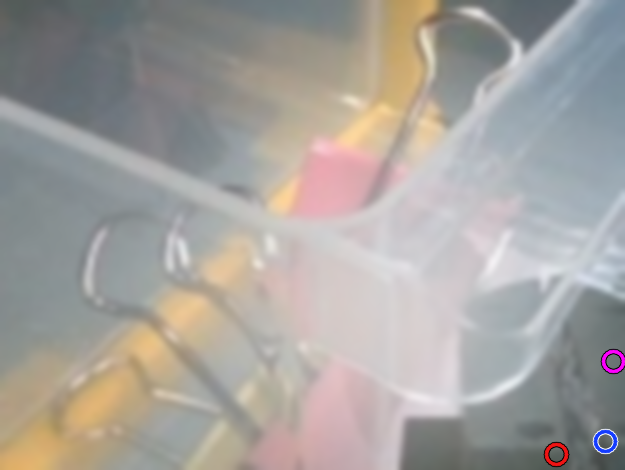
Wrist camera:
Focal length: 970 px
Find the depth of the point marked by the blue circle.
Roughly 0.08 m

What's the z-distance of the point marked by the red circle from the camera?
Roughly 0.08 m

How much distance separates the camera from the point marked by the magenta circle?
Roughly 0.09 m

